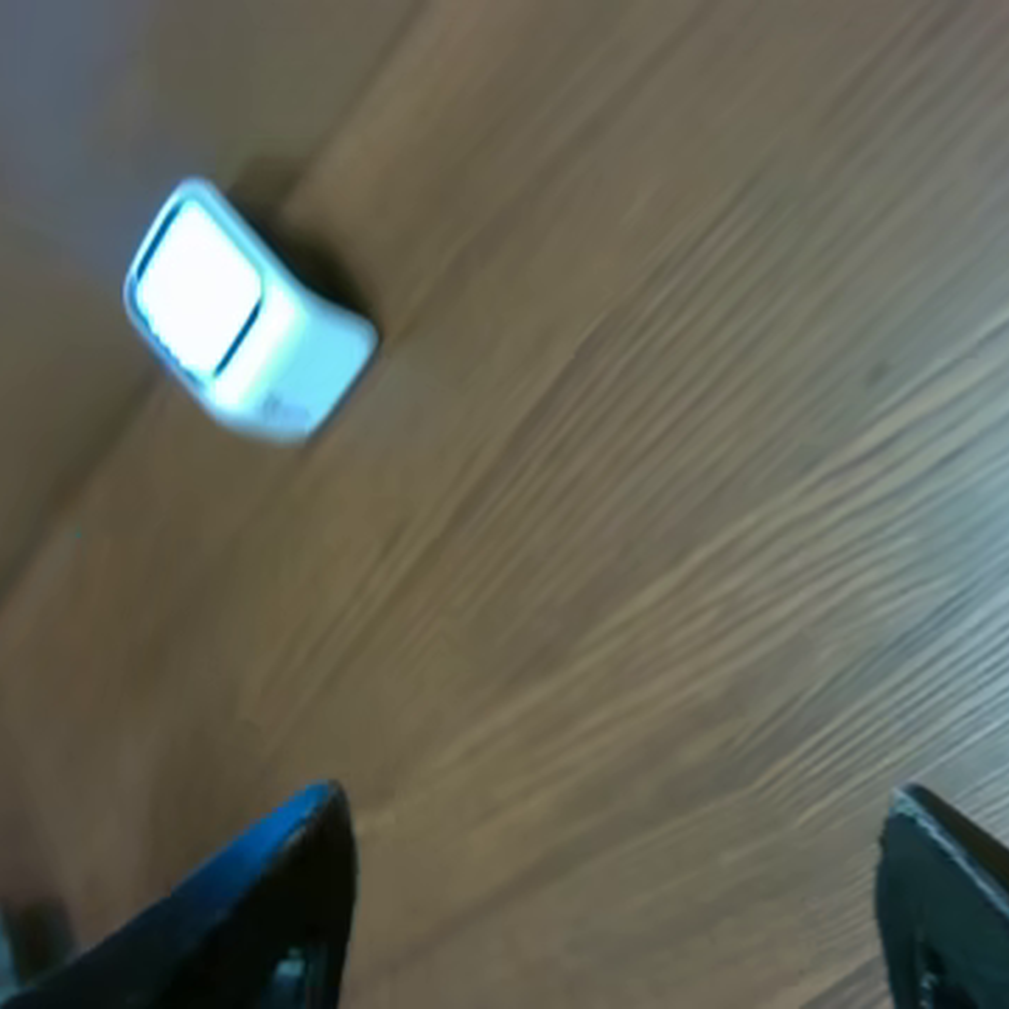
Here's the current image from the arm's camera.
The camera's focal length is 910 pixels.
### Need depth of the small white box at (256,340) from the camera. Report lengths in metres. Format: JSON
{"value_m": 0.491}

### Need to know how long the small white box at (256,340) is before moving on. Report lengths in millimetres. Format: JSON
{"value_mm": 139}

